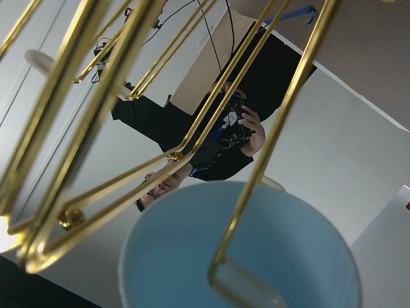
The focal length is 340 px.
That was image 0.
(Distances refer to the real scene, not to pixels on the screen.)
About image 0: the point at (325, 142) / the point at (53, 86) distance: 2.69 m.
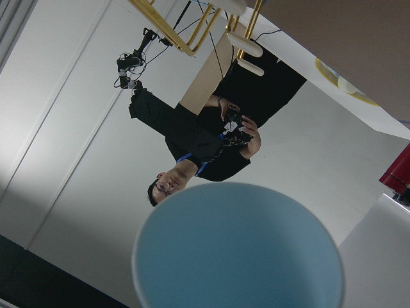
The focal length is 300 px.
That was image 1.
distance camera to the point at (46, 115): 2.54 m.
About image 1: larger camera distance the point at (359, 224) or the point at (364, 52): The point at (359, 224).
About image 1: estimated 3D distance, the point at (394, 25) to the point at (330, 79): 0.54 m.
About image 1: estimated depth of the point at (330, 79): 0.87 m.
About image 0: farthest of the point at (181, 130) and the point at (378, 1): The point at (181, 130).
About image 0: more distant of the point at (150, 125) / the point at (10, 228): The point at (150, 125).
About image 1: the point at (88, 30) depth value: 2.39 m.
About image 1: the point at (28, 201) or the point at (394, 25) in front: The point at (394, 25).
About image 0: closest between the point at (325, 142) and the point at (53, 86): The point at (53, 86).
